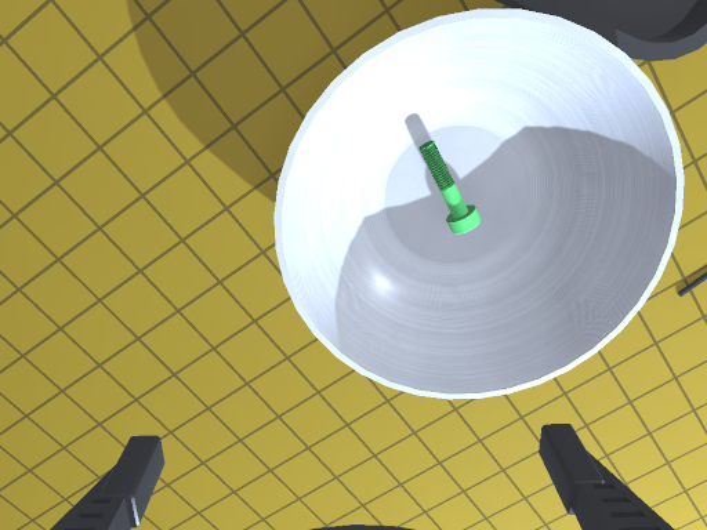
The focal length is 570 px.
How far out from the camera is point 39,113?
0.263 m

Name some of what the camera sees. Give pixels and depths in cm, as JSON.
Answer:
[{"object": "bowl", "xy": [530, 177], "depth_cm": 27.8}, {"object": "bolt", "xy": [449, 192], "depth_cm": 26.8}]

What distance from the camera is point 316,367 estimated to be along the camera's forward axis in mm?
322

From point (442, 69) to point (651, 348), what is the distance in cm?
20.1

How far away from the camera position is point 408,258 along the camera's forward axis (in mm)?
292

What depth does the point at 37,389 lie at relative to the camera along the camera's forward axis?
321 mm

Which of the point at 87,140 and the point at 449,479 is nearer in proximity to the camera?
the point at 87,140

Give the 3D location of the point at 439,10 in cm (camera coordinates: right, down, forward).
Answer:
(3.8, -11.1, 25.1)

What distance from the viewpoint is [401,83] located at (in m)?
0.243

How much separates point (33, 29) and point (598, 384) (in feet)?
1.112

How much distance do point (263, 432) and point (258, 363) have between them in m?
0.048

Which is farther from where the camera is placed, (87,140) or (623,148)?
(87,140)

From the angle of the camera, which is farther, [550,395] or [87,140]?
[550,395]

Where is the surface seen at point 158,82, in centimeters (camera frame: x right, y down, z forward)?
(-8.8, -8.2, 25.9)

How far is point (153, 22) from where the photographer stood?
0.817ft

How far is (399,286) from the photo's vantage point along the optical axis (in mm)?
292

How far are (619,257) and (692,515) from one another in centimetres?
22.6

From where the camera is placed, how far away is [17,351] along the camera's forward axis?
31.1 centimetres
